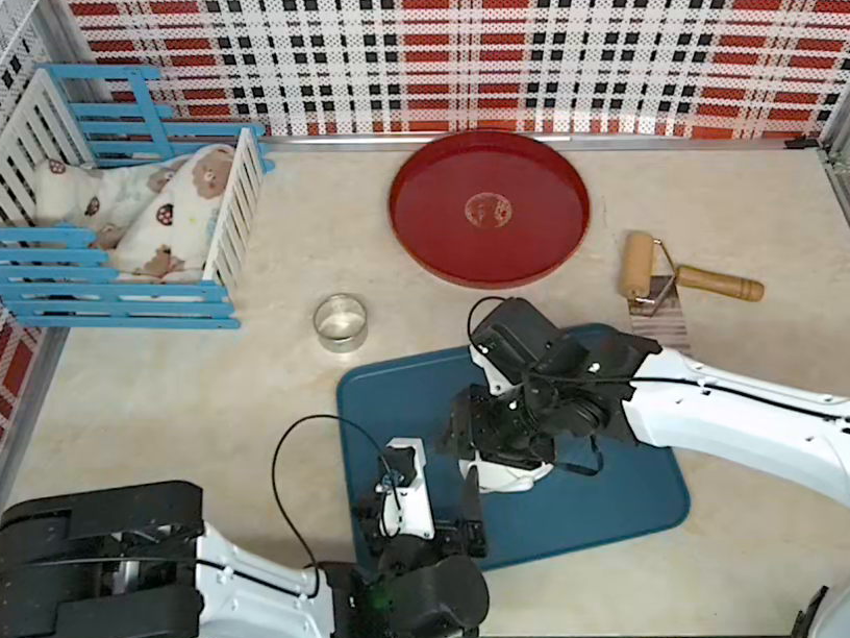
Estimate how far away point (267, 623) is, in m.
0.53
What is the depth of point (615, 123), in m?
1.29
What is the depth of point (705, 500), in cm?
86.7
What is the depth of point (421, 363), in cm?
97.4
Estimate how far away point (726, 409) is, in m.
0.54
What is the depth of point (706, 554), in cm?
84.4
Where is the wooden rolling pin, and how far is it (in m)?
(648, 272), 1.051 m
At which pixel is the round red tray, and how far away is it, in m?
(483, 211), 1.143 m
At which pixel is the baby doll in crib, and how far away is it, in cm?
(155, 219), 105.7 cm
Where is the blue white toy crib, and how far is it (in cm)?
(93, 204), 108.3 cm
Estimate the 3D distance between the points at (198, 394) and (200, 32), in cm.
52.9
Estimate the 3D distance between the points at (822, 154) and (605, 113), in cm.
35.5
